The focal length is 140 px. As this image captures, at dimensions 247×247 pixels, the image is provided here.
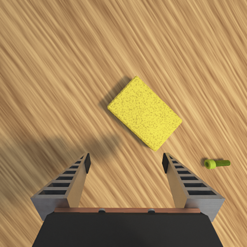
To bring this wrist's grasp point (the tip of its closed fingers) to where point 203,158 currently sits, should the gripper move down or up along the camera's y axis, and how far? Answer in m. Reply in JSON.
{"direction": "down", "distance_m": 0.021}

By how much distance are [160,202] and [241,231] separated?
0.170 m

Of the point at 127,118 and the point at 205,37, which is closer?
the point at 127,118

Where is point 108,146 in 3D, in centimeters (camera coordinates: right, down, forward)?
(-2.4, 3.7, 21.7)

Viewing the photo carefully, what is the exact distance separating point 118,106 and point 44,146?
126 mm

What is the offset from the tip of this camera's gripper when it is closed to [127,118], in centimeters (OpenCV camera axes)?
(0.3, -4.6, 4.1)

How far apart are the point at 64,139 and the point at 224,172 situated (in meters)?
0.279

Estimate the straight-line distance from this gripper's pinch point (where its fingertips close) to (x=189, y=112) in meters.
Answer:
0.146

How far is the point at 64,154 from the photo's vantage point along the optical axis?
0.686 ft

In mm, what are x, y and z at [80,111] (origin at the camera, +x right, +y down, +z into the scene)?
(-66, -19, 210)

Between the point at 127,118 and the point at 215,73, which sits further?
the point at 215,73

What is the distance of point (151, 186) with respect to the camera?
0.227 metres

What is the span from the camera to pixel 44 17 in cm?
20.1

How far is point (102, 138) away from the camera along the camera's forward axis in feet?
0.707

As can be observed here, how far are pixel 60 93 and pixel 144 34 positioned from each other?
164mm

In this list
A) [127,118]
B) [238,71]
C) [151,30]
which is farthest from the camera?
[238,71]

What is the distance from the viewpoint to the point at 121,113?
0.194 metres

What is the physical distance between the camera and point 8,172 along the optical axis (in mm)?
200

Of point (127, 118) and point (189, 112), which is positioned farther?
point (189, 112)

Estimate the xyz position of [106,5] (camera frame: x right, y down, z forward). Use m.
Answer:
(-0.026, -0.184, 0.211)

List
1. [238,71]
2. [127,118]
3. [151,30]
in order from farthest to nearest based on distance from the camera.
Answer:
[238,71] > [151,30] > [127,118]

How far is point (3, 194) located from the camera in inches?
7.88

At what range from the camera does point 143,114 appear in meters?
0.197

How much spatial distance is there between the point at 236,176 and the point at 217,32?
25.5cm

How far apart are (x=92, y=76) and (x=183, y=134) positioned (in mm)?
177

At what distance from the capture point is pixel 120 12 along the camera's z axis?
21.4cm
